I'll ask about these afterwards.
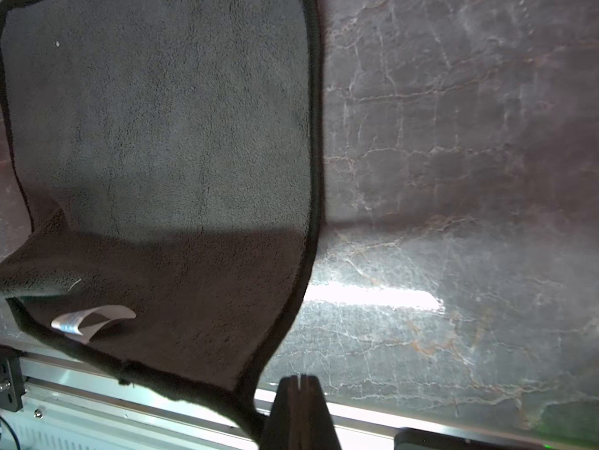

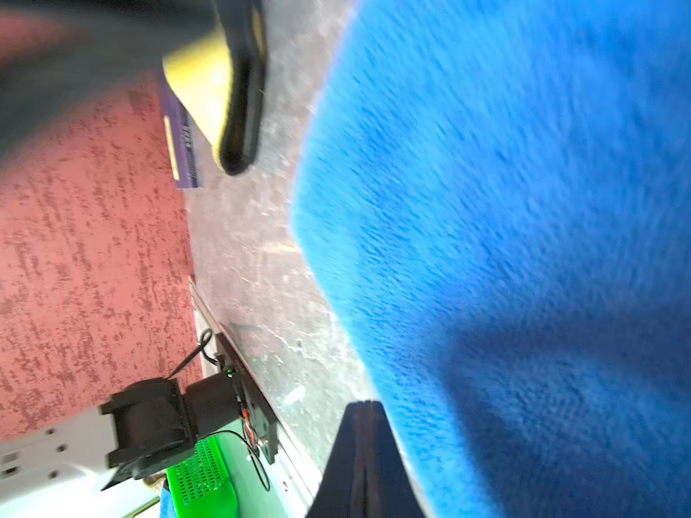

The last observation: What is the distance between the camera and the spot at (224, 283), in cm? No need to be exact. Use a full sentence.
The spot at (224, 283) has a depth from the camera of 43 centimetres.
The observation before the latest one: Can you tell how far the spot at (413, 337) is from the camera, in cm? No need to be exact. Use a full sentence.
In camera coordinates, the spot at (413, 337) has a depth of 19 centimetres.
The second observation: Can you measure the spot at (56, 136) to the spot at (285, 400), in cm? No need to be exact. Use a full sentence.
The spot at (56, 136) and the spot at (285, 400) are 54 centimetres apart.
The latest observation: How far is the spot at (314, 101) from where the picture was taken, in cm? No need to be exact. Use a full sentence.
The distance between the lens and the spot at (314, 101) is 18 centimetres.
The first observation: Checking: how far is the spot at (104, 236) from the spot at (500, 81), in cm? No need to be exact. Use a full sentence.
The spot at (104, 236) and the spot at (500, 81) sit about 31 centimetres from each other.
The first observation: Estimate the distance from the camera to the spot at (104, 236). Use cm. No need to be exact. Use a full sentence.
The depth of the spot at (104, 236) is 26 centimetres.
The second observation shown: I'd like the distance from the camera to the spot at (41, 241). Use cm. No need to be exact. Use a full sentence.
The spot at (41, 241) is at a depth of 51 centimetres.
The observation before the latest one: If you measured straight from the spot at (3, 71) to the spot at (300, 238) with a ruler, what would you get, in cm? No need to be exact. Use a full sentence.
Measured in 3D, the distance from the spot at (3, 71) to the spot at (300, 238) is 32 centimetres.
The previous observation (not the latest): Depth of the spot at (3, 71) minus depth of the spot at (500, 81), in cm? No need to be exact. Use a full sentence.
The depth of the spot at (3, 71) exceeds that of the spot at (500, 81) by 11 centimetres.
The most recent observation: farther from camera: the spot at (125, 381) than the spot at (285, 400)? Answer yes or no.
yes
